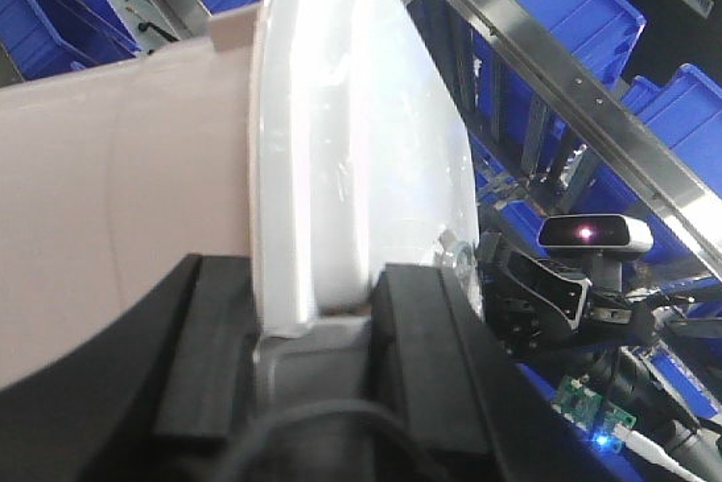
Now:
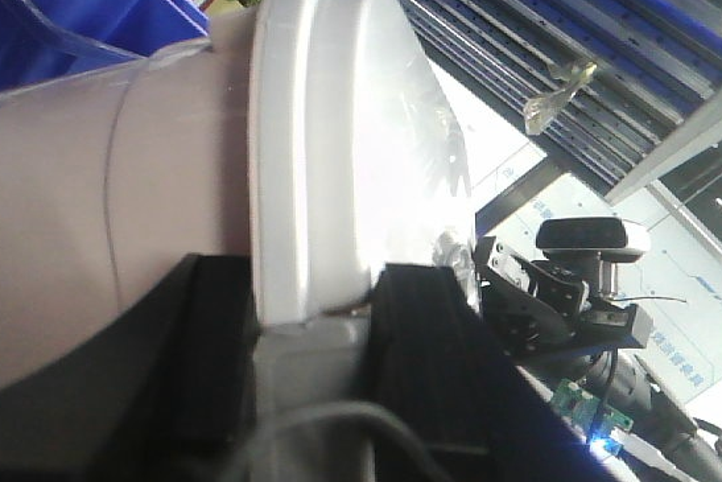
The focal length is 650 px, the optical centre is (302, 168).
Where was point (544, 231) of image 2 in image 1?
[547, 230]
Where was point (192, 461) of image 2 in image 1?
on the gripper
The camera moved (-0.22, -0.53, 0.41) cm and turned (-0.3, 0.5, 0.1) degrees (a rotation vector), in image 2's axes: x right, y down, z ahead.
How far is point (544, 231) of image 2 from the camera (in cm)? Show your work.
Same point in image 1: (547, 230)
Lens distortion: small
Corrected for the turn = (547, 230) rotated by (0.3, -0.5, -0.1) degrees = (541, 226)
Shift in y = 226 − 231 = -5 px, too small to triangulate
Depth by eye ≈ 52.5 cm
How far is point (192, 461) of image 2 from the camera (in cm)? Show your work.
Same point in image 1: it moves with the camera, so can't triangulate
Depth by eye ≈ 7.6 cm
